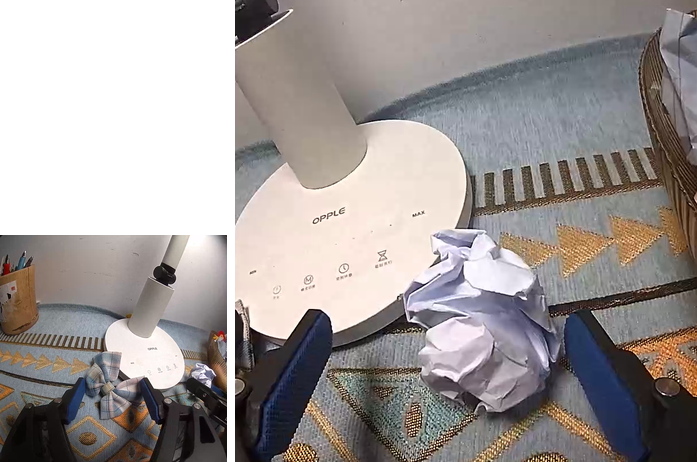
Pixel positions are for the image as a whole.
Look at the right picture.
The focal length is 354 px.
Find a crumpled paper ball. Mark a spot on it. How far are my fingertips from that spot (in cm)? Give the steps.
Where the fingertips would meet: pixel (447, 317), depth ≈ 12.9 cm
Crumpled paper ball: pixel (486, 318), depth ≈ 9.4 cm
Forward = object depth - fingertip depth = 9.4 - 12.9 = -3.5 cm
Right of the fingertips ≈ 1.0 cm
Down from the fingertips ≈ -0.9 cm
Total distance = sqrt(forward^2 + right^2 + down^2) = sqrt((-3.5)^2 + 1.0^2 + (-0.9)^2) = 3.7 cm
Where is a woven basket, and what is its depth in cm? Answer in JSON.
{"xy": [693, 209], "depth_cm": 6.7}
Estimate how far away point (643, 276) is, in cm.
13.3
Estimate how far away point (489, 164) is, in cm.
20.2
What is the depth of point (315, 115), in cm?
17.7
